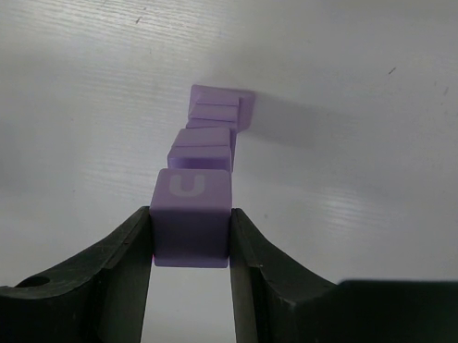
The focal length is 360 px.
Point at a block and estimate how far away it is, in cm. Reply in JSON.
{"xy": [191, 200], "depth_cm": 13.7}
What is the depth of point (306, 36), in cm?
27.9
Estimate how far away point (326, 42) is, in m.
0.279
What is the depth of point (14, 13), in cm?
29.1
